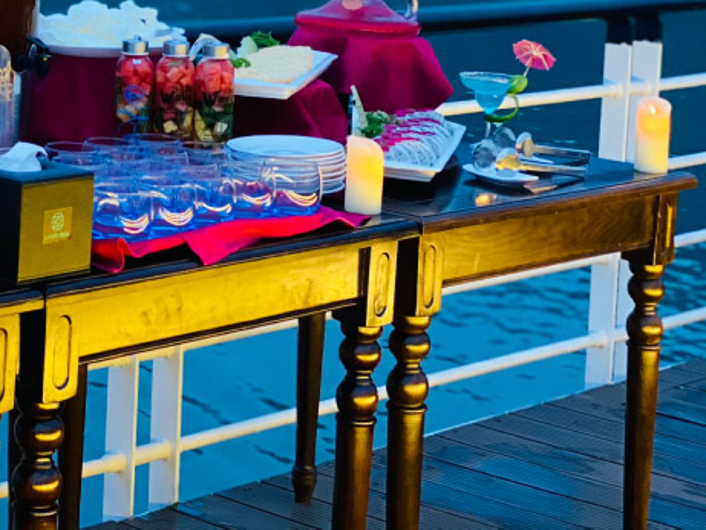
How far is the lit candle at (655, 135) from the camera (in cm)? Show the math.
Edge pixels: (654, 96), (650, 174)
Actual span ≈ 14.3 cm
Span in pixels = √((654 - 650)² + (174 - 96)²) = 78 px
Focal length ≈ 3770 px
Depth = focal length × actual span / span in pixels = 3770 × 14.3 / 78 = 691.2 cm
